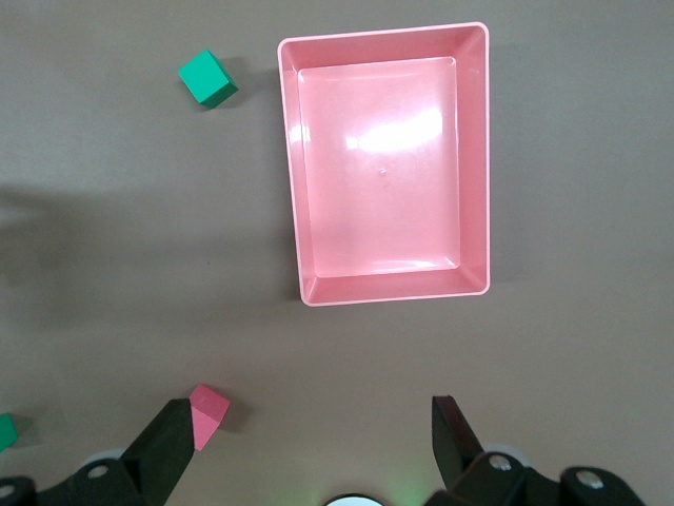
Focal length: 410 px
> What distance separates point (398, 224) from the camera in cm? A rough figure will do. Digits only.
59
> What's the distance to point (492, 456) from the camera position in cm? A rough figure will do. Digits only.
11
> How far off is point (532, 251) from whoever took this picture in cm? A rough figure will do. Digits only.
60
> Distance of point (419, 447) from the lens in cm? A rough figure will do. Digits only.
67
> distance from point (419, 447) to point (622, 318) in cm? A rough figure will do. Digits only.
38
> How far from the camera would you say point (379, 20) is in cm? A rough figure will do. Digits only.
54
> Could you check if point (622, 318) is closer to the camera than 100 cm? True or false?
True.
> Work out how far point (414, 214) is from the camera's viewpoint. Report lengths in cm. A rough figure will do. Digits only.
59
